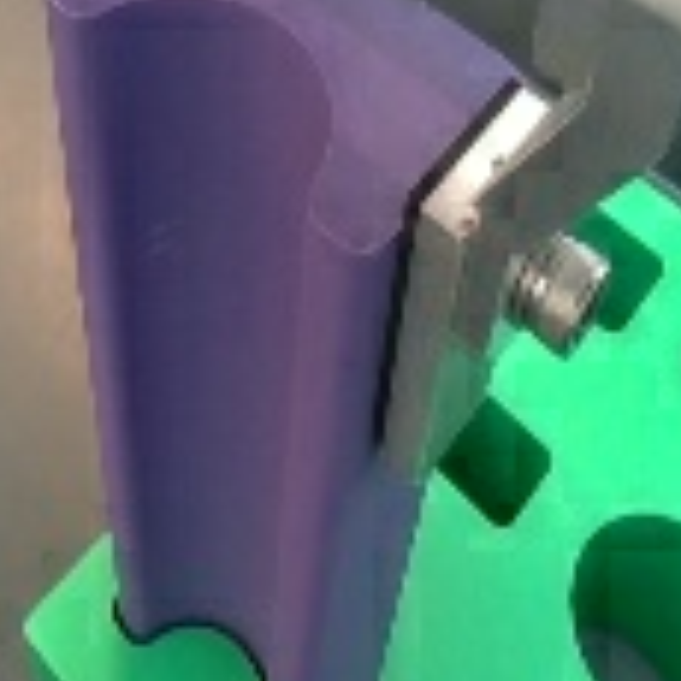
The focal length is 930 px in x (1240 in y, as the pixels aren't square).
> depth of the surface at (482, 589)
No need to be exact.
0.24 metres
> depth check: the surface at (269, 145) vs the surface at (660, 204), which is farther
the surface at (660, 204)
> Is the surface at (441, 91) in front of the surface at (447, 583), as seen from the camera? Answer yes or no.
yes
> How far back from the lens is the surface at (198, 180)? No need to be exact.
0.14 metres
